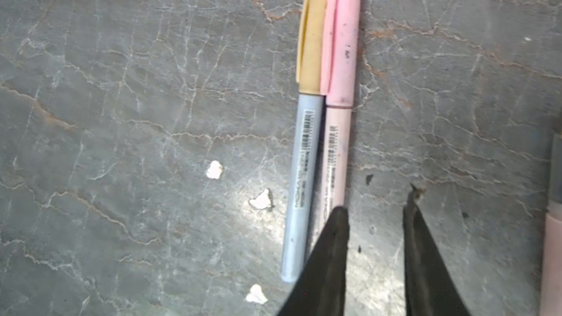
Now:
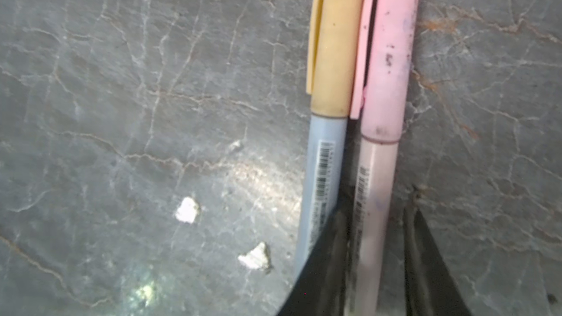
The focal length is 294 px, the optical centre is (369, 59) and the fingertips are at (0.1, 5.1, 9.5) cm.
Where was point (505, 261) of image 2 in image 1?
[433, 190]
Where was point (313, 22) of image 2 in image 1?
[300, 35]
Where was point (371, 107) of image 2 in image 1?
[335, 85]
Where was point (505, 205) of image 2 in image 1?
[430, 151]
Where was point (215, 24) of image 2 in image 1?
[234, 40]
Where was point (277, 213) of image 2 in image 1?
[277, 168]
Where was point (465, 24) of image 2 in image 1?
[399, 32]
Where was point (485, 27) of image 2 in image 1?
[412, 33]
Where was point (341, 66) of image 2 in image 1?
[318, 61]
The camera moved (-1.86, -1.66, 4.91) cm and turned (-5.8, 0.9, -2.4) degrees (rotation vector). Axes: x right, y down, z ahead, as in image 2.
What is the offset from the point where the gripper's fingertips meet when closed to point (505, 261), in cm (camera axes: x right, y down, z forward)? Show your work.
Same point in image 1: (433, 190)
Lens distortion: small
With the camera's turn undone = (433, 190) rotated by (5.8, -0.9, 2.4) degrees = (421, 158)
Disparity in y = 158 - 261 = -103 px
Pixels from centre = 158 - 59 = 99 px
Depth = (focal length * move down - pixels from centre * move ahead) / disparity = (294 * (-1.66) - 99 * 4.91) / (-103) = (-488.04 - 486.09) / (-103) = -974.13 / (-103) = 9.5 cm
Right of the camera ~ 4.4 cm
Down from the camera ~ 6.1 cm
From the fingertips = (right, down, depth) - fingertips = (4.4, 6.1, 9.5) - (0.1, 5.1, 9.5) = (4.3, 1.0, 0.0) cm
Would the fingertips close on that exact spot? maybe
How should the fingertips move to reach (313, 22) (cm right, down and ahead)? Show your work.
Same point in image 1: (300, 35)
Lens distortion: small, but non-square pixels can throw off triangulation
Estimated depth ~ 10.0 cm
Right of the camera = (x - centre x) * depth / focal length = (313 - 369) * 10.0 / 294 = -1.9 cm
Down from the camera = (y - centre y) * depth / focal length = (22 - 59) * 10.0 / 294 = -1.3 cm
From the fingertips = (right, down, depth) - fingertips = (-1.9, -1.3, 10.0) - (0.1, 5.1, 9.5) = (-2.0, -6.4, 0.5) cm
Would the fingertips close on that exact spot? no
